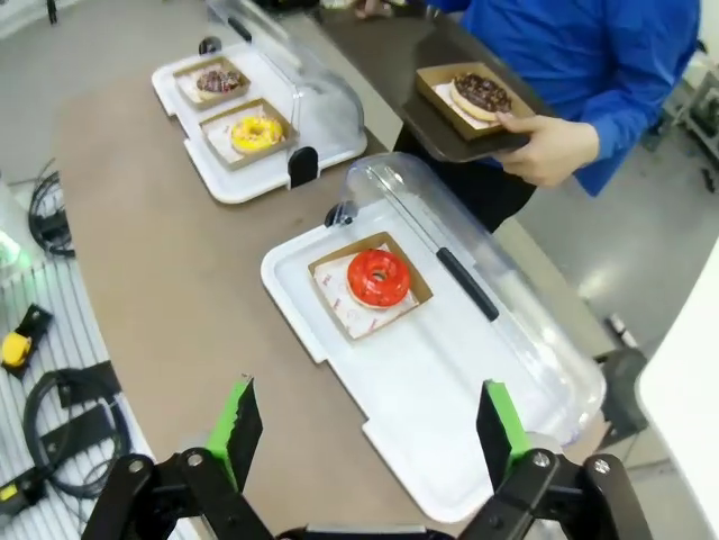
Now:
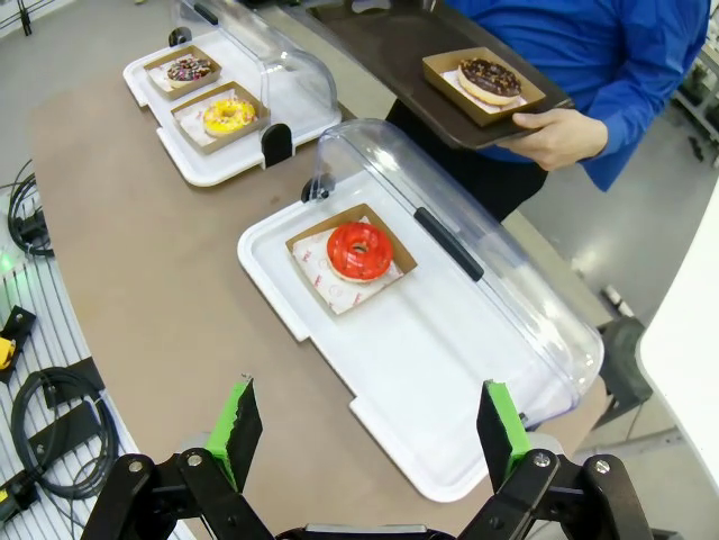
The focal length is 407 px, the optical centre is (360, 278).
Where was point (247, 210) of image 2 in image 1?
[271, 230]
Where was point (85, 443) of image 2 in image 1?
[98, 445]
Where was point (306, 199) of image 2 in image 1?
[329, 224]
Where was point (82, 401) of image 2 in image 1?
[96, 403]
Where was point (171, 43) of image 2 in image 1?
[201, 51]
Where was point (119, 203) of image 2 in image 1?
[144, 212]
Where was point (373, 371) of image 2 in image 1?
[385, 395]
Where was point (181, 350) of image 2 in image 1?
[201, 363]
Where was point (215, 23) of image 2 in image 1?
[248, 39]
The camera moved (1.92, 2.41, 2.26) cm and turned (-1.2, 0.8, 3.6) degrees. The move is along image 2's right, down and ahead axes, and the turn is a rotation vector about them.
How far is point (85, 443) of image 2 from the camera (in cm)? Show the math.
Same point in image 1: (98, 445)
Lens distortion: too large to triangulate
Depth ≈ 52.3 cm
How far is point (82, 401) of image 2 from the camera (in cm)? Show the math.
Same point in image 1: (96, 403)
Lens distortion: too large to triangulate
Depth ≈ 54.9 cm
